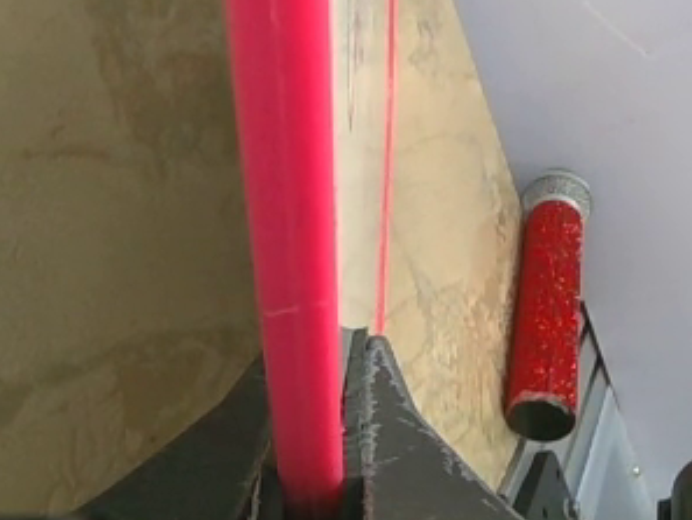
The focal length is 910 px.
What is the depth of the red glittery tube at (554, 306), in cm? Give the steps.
Actual size ≈ 3.9 cm
Edge pixels: (515, 304), (578, 308)
Size in the image = sqrt((578 - 515)^2 + (308 - 304)^2) = 63 px
Depth = focal length * actual size / size in the image = 910 * 3.9 / 63 = 56.3 cm
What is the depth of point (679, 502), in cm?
41.2
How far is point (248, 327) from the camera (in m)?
0.31
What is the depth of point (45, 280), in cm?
23.5
